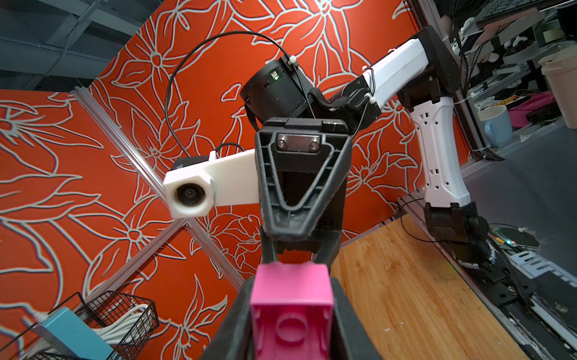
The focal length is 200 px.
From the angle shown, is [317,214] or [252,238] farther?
[252,238]

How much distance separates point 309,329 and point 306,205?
0.140 ft

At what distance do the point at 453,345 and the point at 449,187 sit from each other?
9.94 inches

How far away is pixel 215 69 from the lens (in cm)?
67.0

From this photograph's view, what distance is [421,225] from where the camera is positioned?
57.8cm

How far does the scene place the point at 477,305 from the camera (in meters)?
0.363

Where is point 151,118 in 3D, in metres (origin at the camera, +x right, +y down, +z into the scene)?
(-0.514, -0.192, 0.737)

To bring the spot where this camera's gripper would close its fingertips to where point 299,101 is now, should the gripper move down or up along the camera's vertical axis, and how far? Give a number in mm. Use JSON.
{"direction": "up", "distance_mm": 130}

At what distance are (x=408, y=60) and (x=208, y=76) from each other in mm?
603

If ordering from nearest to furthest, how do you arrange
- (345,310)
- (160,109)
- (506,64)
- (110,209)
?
(345,310) < (110,209) < (160,109) < (506,64)

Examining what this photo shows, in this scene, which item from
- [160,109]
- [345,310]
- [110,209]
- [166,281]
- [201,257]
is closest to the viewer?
[345,310]

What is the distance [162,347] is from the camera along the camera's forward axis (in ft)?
1.847

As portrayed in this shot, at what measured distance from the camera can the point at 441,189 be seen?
0.389 metres

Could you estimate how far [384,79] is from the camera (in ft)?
0.991

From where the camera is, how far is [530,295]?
0.330 m

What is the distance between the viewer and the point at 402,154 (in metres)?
0.684

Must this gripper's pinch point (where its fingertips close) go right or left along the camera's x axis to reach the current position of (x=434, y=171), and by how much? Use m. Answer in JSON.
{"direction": "right", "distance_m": 0.277}

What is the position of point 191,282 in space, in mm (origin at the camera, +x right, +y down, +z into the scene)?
(-364, 367, 731)

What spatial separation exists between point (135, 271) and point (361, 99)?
2.426 ft

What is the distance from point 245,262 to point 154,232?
14.74 inches

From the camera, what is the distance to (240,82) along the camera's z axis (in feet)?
2.211

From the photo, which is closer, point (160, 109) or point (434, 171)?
point (434, 171)

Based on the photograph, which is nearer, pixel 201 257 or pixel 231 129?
pixel 231 129

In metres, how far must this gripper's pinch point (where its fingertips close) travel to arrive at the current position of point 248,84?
0.205

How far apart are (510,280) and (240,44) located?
2.751 feet

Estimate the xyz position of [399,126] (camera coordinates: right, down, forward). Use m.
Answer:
(0.351, -0.146, 0.659)

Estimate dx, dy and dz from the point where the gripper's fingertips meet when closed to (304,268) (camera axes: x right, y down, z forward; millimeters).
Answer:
(5, -14, -12)
